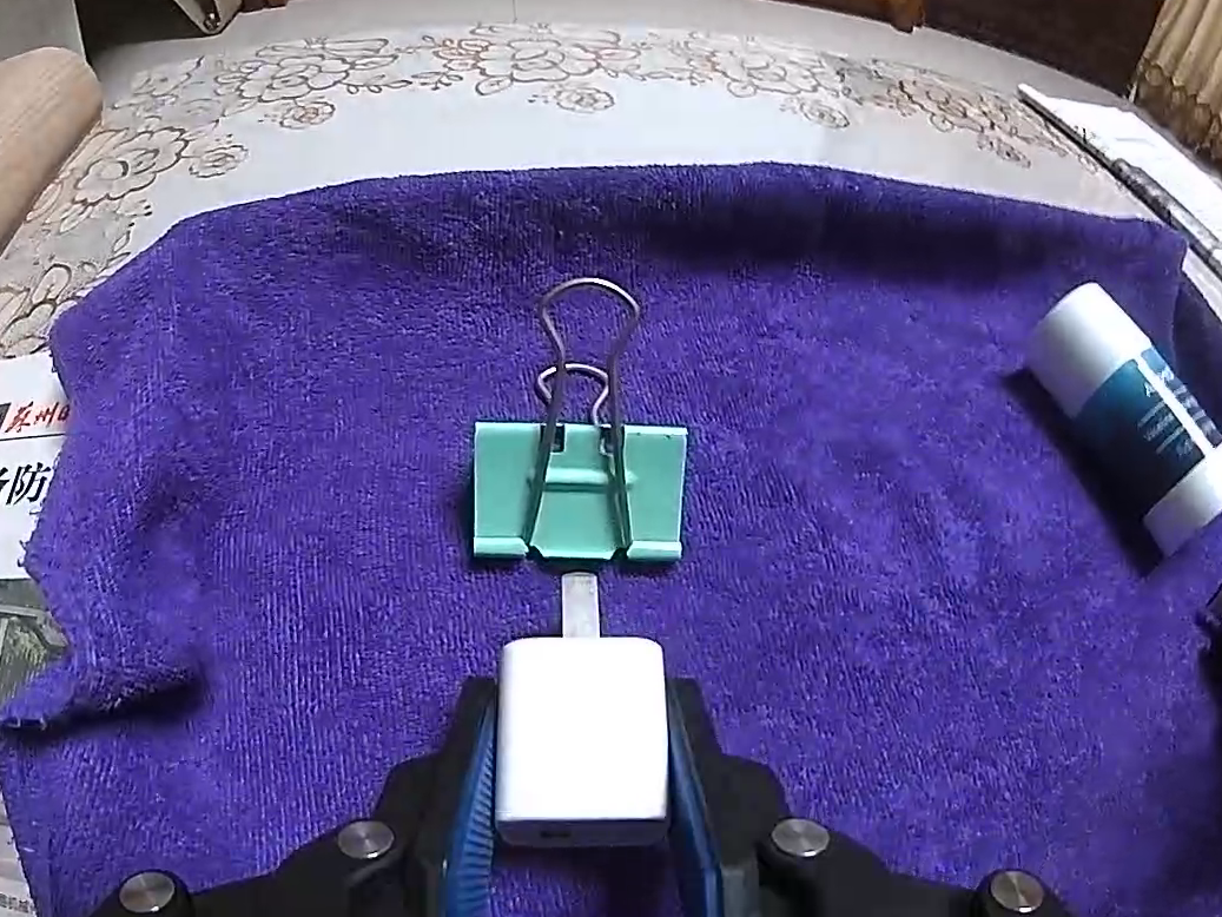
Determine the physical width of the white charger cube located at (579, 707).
25 mm
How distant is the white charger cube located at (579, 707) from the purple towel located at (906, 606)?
82 mm
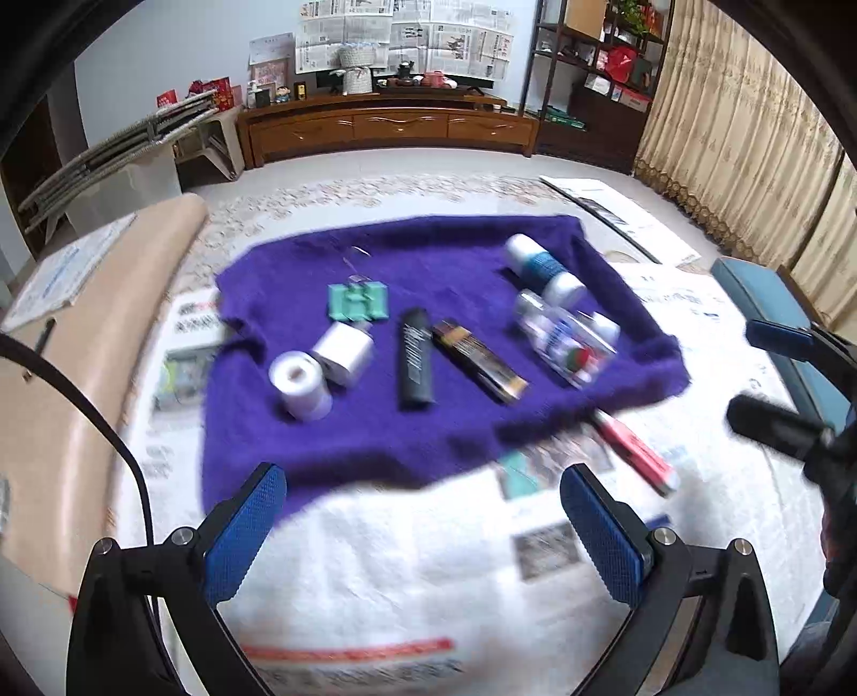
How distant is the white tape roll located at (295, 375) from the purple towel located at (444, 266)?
175 mm
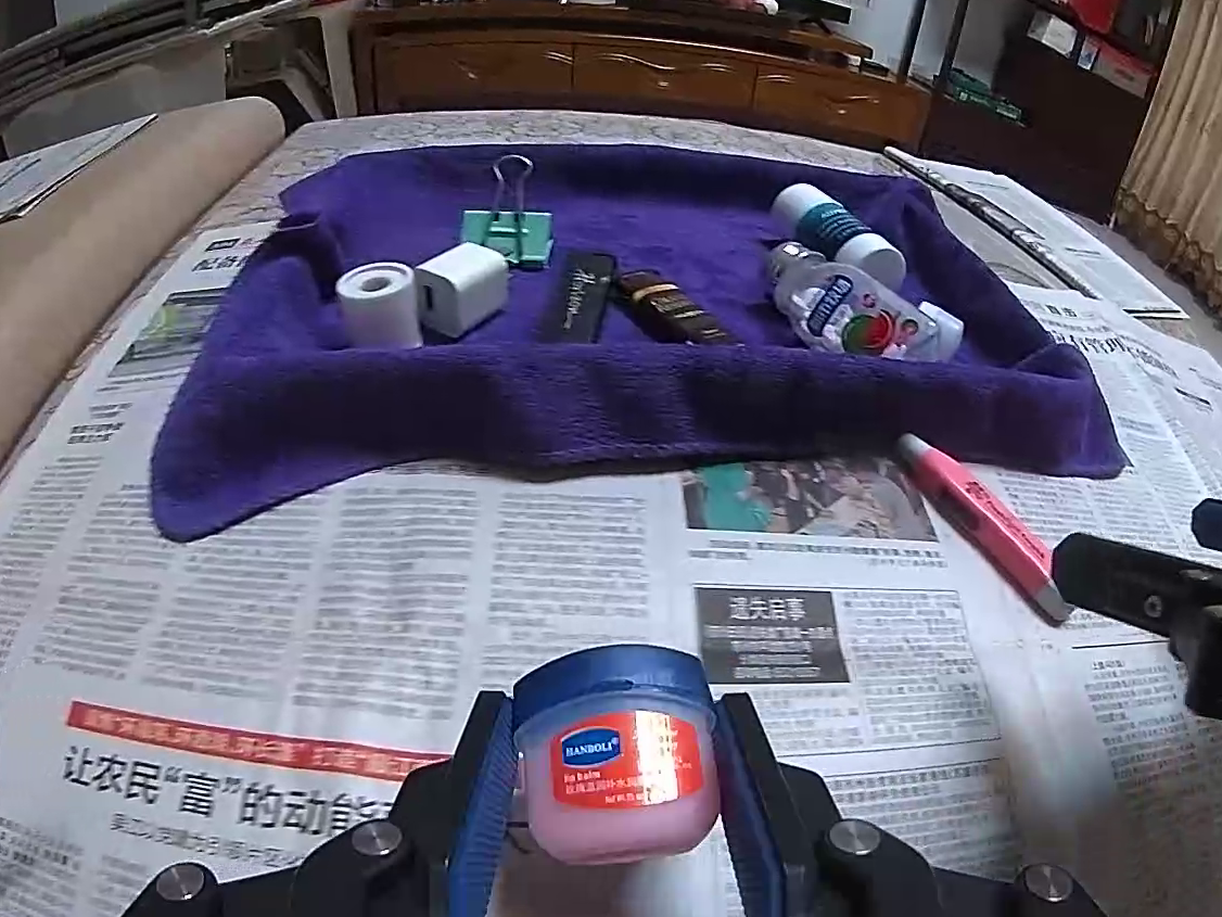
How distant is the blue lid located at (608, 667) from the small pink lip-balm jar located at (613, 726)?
10 mm
